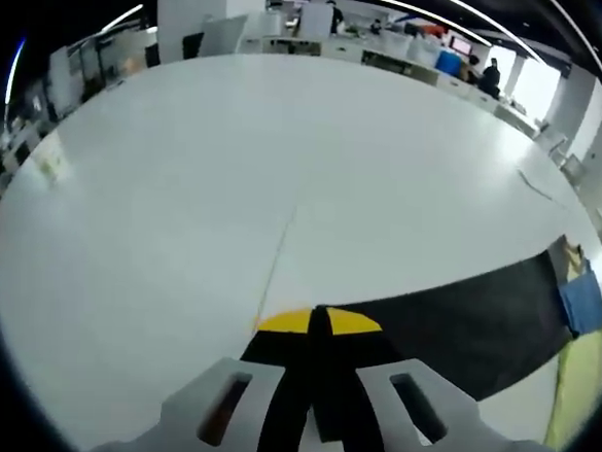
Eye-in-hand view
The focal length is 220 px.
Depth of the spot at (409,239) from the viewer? It's about 16.4 centimeters away.
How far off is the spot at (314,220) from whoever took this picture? I'd estimate 17.0 centimeters.
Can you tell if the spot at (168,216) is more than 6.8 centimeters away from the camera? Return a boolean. true
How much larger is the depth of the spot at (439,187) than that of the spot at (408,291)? It's 7.5 centimeters farther away.
